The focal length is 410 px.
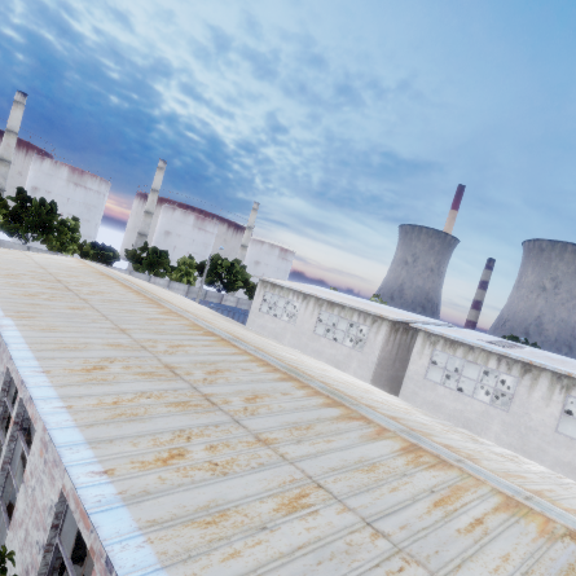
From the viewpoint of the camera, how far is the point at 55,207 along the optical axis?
2150 inches

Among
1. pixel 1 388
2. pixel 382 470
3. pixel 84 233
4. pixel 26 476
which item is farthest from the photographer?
pixel 84 233

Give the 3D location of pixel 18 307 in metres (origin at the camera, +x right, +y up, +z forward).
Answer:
(-8.28, -0.70, 13.58)

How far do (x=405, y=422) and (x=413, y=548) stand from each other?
545 cm

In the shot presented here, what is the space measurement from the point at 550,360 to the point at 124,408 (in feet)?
78.9

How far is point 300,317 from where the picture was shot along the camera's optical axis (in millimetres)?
36015

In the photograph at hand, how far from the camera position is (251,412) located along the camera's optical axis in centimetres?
859

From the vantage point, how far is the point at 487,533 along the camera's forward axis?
18.4 feet

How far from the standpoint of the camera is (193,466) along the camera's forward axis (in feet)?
20.3

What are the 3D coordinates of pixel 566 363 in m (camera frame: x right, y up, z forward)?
(16.78, -4.60, 23.36)

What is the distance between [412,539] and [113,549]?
367 centimetres

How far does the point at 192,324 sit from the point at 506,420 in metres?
17.9

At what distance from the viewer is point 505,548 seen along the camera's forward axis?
17.6 feet

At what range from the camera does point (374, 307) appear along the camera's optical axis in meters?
34.1

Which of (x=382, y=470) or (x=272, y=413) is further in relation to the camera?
(x=272, y=413)

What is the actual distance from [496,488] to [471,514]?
134cm

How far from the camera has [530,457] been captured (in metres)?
20.4

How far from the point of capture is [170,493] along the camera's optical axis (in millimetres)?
5432

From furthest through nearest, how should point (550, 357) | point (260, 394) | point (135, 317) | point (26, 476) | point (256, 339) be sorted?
point (550, 357), point (256, 339), point (135, 317), point (260, 394), point (26, 476)

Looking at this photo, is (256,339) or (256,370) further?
(256,339)

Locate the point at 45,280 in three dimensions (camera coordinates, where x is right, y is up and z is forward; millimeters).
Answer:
(-10488, 208, 19135)

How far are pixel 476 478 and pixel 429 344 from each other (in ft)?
65.1

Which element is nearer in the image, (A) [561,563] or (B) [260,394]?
(A) [561,563]
